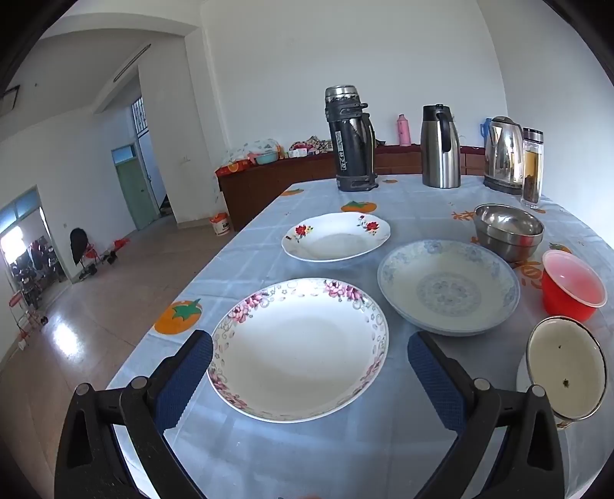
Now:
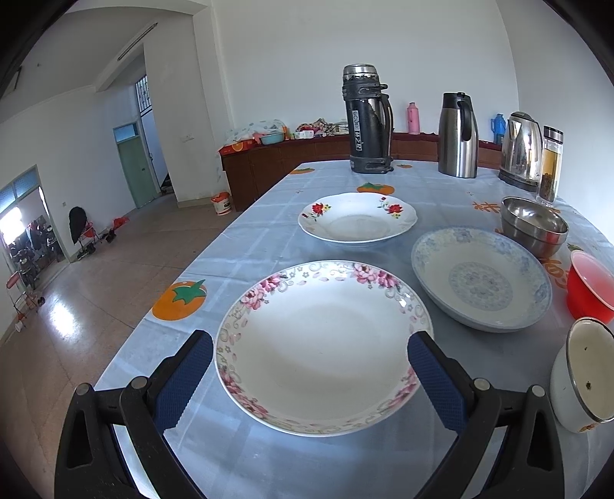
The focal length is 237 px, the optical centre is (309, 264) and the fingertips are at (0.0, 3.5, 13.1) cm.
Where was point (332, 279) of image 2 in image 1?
[307, 295]
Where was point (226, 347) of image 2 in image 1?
[216, 354]
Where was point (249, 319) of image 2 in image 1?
[236, 331]
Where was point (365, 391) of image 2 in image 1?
[331, 389]
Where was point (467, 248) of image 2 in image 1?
[438, 259]
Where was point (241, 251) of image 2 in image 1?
[232, 272]
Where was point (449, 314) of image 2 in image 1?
[411, 322]
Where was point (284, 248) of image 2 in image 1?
[270, 268]
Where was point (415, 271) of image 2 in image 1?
[380, 285]
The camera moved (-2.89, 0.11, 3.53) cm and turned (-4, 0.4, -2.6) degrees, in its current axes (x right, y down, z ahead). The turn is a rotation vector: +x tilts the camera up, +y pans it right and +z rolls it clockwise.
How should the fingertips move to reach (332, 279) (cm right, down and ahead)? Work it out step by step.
Match in image 1: (307, 295)
Lens distortion: small
With the camera's turn undone = (307, 295) rotated by (4, -0.4, 2.6) degrees = (304, 278)
Disparity in x = 304 - 332 = -28 px
Pixels from centre = 304 - 309 = -5 px
Depth = (focal length * move right - pixels from centre * move ahead) / disparity = (237 * (-2.89) - (-5) * 3.53) / (-28) = (-684.93 - (-17.65)) / (-28) = -667.28 / (-28) = 23.8 cm
Right of the camera = (x - centre x) * depth / focal length = (332 - 309) * 23.8 / 237 = 2.3 cm
Down from the camera = (y - centre y) * depth / focal length = (279 - 264) * 23.8 / 237 = 1.5 cm
Offset = (right, down, depth) - fingertips = (2.3, 1.5, 23.8) - (0.0, 3.5, 13.1) = (2.3, -2.0, 10.7) cm
Would closing now pinch that exact spot? no
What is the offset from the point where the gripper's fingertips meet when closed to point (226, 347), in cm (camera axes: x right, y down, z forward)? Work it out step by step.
Match in image 1: (216, 354)
Lens distortion: too large to triangulate
Depth by eye ~ 18.1 cm
Right of the camera ~ -6.9 cm
Down from the camera ~ 6.9 cm
Offset = (right, down, depth) - fingertips = (-6.9, 6.9, 18.1) - (0.0, 3.5, 13.1) = (-6.9, 3.4, 5.0) cm
Would closing now pinch that exact spot? no
